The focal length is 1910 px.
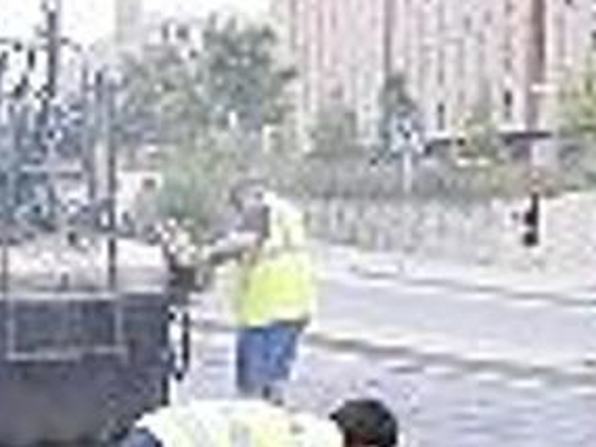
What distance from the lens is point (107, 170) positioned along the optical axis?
8.16m

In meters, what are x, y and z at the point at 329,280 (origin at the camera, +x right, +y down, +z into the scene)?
(0.46, 0.86, 28.75)

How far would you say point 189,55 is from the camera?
6824 centimetres

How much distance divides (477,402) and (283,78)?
5579 cm

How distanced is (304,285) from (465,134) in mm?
57819

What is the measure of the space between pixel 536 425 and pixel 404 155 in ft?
132

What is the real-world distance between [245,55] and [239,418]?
61503 mm

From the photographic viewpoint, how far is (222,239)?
9727 millimetres

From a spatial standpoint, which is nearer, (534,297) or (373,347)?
(373,347)

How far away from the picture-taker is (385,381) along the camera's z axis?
1369 centimetres

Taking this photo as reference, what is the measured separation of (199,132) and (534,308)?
63.1 feet

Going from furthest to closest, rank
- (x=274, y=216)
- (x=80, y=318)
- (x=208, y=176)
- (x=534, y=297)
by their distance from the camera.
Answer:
1. (x=208, y=176)
2. (x=534, y=297)
3. (x=274, y=216)
4. (x=80, y=318)

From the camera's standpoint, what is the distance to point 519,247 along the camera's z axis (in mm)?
35105

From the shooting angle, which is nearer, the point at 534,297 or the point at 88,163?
the point at 88,163

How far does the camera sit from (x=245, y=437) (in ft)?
14.2

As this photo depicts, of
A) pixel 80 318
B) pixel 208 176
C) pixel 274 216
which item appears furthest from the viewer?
pixel 208 176

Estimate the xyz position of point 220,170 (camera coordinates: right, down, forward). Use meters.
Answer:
(-1.31, -0.91, 32.51)

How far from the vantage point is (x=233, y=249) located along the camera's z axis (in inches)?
373

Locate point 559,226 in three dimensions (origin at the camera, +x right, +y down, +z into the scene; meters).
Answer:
(4.75, 0.07, 35.54)

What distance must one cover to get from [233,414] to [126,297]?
314cm

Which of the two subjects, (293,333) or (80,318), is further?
(293,333)

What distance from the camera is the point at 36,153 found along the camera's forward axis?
339 inches

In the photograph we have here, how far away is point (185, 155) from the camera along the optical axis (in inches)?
1272
